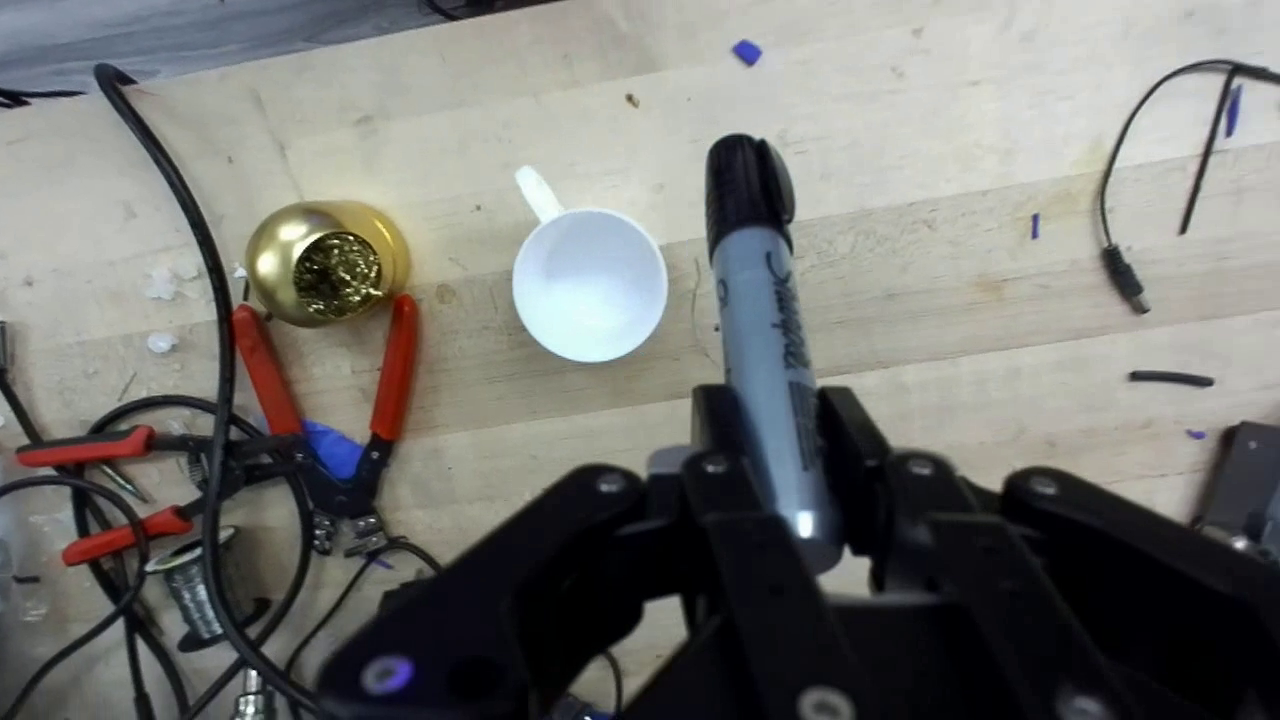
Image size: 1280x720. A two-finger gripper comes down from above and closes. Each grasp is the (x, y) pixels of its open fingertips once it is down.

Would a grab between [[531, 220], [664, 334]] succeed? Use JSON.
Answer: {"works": true}

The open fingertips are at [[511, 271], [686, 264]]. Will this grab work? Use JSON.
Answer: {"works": true}

